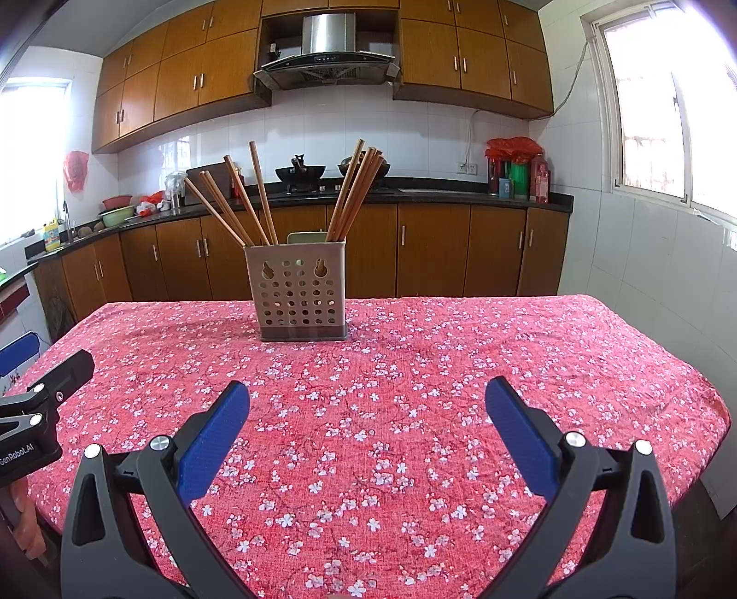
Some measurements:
The point at [564, 257] has a depth from the camera of 1.62 meters.
The point at [220, 96] is at a depth of 1.31 meters.
The z-distance from the camera to the point at [336, 289] is 0.38 meters.
From the viewpoint of this photo, the point at [474, 472] is 0.20 meters away.
Of the two, the point at [512, 191] and the point at [327, 515], the farther is the point at [512, 191].
